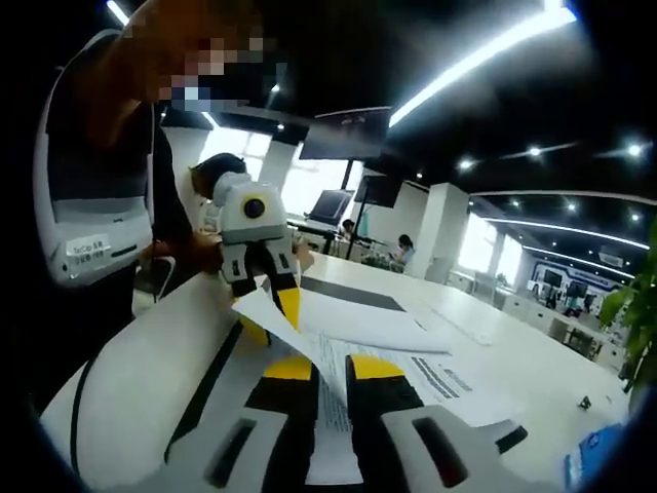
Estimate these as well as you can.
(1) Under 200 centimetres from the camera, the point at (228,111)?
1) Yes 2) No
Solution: 2)
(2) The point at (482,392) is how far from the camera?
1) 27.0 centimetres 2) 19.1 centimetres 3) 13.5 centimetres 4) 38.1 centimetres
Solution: 2)
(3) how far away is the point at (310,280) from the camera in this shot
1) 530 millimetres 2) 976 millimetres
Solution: 1)
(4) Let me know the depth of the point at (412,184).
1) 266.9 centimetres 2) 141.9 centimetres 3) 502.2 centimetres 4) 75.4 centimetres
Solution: 3)
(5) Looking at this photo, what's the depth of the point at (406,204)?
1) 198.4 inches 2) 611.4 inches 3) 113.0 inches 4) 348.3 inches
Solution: 1)
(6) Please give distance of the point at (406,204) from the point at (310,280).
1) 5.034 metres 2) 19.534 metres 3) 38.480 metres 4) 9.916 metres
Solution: 1)
